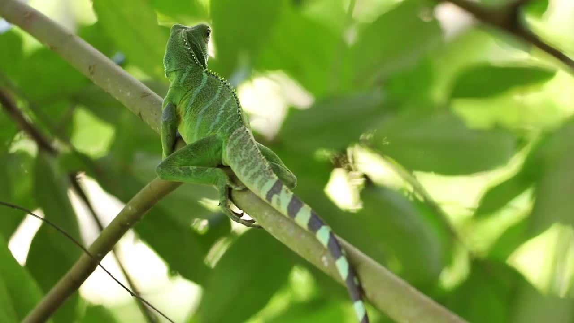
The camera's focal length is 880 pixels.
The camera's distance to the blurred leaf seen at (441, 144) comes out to 87.0 cm.
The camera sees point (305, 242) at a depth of 70.0 cm.
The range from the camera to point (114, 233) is 82.9 cm.
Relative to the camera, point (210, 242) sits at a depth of 101.3 cm.
